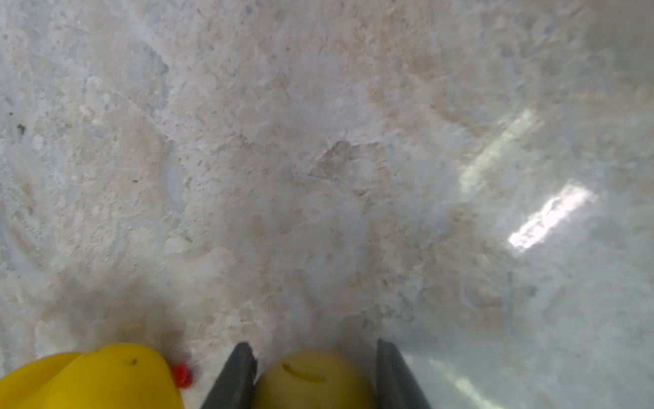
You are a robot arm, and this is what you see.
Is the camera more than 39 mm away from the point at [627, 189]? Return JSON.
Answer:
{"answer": true}
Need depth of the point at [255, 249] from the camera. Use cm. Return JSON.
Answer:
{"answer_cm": 10.7}
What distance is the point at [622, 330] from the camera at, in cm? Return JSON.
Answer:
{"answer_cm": 9.0}
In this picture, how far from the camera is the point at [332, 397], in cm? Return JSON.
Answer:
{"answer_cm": 8.3}
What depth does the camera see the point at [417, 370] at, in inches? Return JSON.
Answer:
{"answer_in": 3.3}
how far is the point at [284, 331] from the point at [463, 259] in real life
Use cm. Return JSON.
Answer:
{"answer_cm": 5.9}
